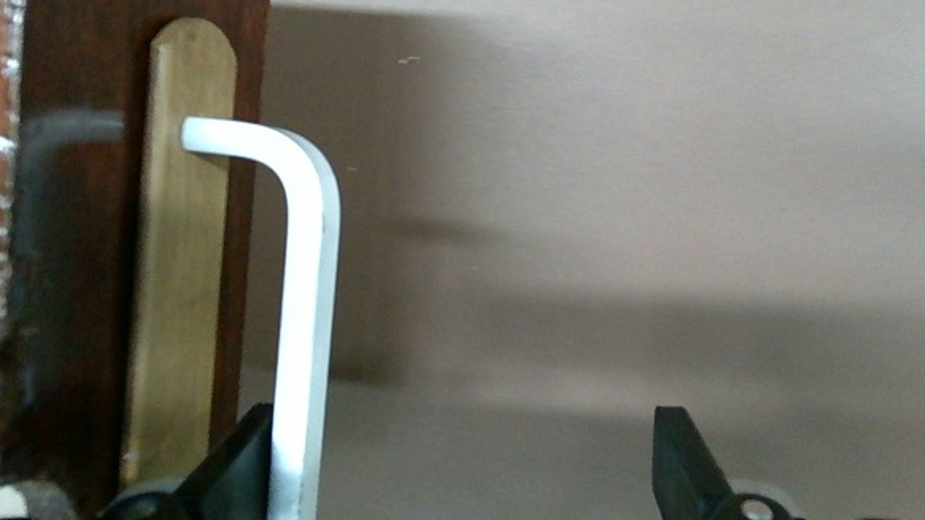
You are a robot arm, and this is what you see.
Looking at this frame, should the TCP go left to align with the handle @ (x=305, y=309)? Yes or no? yes
To line the tool tip up with the handle @ (x=305, y=309), do you move up or down in the image? up
